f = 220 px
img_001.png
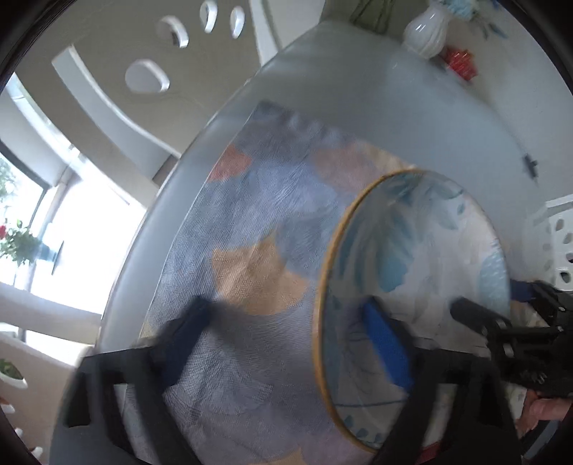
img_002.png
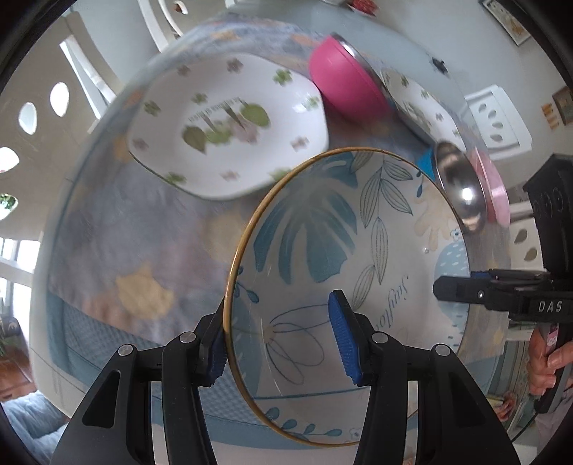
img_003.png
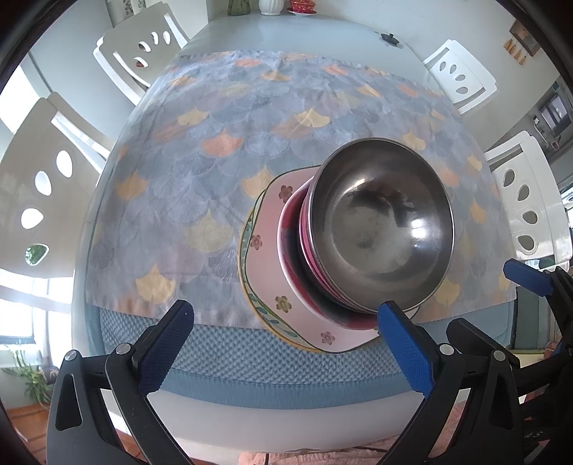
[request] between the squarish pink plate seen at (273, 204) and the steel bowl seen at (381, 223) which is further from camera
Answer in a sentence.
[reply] Checking the squarish pink plate seen at (273, 204) against the steel bowl seen at (381, 223), the farther from the camera turns out to be the squarish pink plate.
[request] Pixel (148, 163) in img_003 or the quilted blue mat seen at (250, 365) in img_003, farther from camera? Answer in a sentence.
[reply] Of pixel (148, 163) in img_003 and the quilted blue mat seen at (250, 365) in img_003, the one sitting further away is pixel (148, 163) in img_003.
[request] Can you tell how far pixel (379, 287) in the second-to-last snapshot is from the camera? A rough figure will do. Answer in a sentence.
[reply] The camera depth at pixel (379, 287) in the second-to-last snapshot is 6 inches.
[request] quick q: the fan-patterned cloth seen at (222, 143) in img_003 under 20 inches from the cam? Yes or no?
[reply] Yes.
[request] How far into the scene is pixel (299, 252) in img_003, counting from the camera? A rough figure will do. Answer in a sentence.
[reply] The estimated depth of pixel (299, 252) in img_003 from the camera is 6 inches.
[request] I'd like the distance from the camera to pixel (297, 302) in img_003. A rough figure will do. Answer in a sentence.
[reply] Pixel (297, 302) in img_003 lies at roughly 7 inches from the camera.
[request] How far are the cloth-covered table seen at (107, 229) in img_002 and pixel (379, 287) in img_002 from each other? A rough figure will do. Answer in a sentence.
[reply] From the cloth-covered table seen at (107, 229) in img_002 to pixel (379, 287) in img_002 it is 9 inches.
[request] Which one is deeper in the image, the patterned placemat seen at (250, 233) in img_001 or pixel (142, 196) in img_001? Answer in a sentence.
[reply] Comparing how far pixel (142, 196) in img_001 and the patterned placemat seen at (250, 233) in img_001 are from the camera, the farther is pixel (142, 196) in img_001.
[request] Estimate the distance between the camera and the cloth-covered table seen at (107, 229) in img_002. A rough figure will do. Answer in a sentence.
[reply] In camera coordinates, the cloth-covered table seen at (107, 229) in img_002 has a depth of 6 inches.
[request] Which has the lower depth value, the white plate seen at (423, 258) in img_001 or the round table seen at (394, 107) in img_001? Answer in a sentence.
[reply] Between the white plate seen at (423, 258) in img_001 and the round table seen at (394, 107) in img_001, the one more in the foreground is the white plate.
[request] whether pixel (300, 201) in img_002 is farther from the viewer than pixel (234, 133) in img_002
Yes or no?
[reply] No.
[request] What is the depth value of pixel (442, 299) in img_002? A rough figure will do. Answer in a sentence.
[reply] The distance between the camera and pixel (442, 299) in img_002 comes out to 5 inches.
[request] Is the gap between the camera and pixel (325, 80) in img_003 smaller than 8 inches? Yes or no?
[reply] No.
